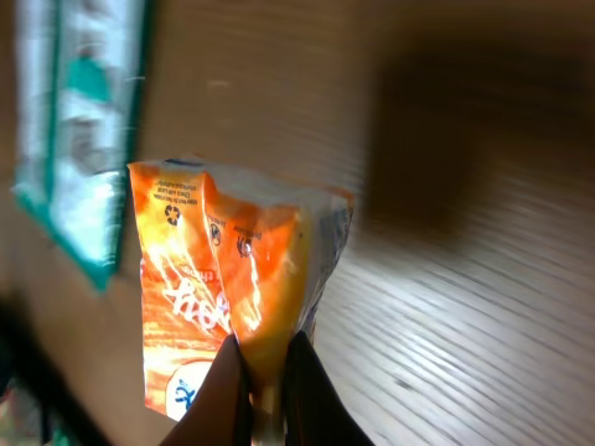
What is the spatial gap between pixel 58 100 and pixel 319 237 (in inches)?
9.81

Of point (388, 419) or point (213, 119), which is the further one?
point (213, 119)

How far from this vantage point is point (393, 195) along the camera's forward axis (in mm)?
150

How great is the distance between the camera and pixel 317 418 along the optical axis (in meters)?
0.059

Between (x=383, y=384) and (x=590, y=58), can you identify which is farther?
(x=383, y=384)

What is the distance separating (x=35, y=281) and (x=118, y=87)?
0.271 metres

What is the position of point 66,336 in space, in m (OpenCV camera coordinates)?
(-0.219, 0.108, 0.361)

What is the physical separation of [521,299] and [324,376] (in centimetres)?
8.8

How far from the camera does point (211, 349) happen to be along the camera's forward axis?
10.5cm

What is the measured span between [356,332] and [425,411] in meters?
0.038

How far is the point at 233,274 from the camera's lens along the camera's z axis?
3.25 inches

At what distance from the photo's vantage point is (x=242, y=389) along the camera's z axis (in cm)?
7.2

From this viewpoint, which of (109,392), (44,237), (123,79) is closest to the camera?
(123,79)

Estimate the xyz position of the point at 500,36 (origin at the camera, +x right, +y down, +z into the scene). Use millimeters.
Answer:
(59, -54, 122)

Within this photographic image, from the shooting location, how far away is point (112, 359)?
312 mm

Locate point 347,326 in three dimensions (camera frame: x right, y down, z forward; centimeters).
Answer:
(2.1, 4.4, 17.3)

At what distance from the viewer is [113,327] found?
30.0 centimetres

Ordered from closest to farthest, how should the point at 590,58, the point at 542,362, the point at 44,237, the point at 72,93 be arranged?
the point at 590,58 → the point at 542,362 → the point at 72,93 → the point at 44,237

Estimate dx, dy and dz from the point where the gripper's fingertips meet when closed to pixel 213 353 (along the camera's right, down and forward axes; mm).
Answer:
(-13, 0, 10)

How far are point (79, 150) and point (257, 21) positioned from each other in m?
0.154

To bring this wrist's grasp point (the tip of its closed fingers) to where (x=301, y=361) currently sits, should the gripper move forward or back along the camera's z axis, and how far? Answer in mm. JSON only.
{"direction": "back", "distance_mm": 17}

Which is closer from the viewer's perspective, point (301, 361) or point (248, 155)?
point (301, 361)

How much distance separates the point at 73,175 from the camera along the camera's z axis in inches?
10.28

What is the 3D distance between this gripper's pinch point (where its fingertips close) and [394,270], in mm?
78

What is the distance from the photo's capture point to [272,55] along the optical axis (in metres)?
0.168

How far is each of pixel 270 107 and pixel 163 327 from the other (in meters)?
0.105

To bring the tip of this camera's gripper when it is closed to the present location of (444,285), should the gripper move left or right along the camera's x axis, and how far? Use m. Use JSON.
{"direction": "right", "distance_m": 0.060}
